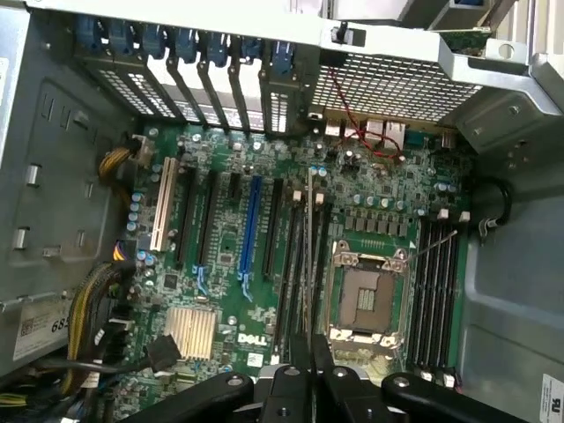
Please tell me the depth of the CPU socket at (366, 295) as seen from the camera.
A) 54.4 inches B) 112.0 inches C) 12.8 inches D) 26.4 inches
C
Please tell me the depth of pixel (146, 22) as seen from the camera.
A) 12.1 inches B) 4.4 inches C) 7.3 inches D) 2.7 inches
C
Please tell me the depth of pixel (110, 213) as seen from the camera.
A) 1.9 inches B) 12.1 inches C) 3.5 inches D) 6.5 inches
B
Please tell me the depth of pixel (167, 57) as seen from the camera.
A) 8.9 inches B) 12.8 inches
A
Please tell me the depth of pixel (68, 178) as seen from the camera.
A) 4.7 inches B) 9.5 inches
B
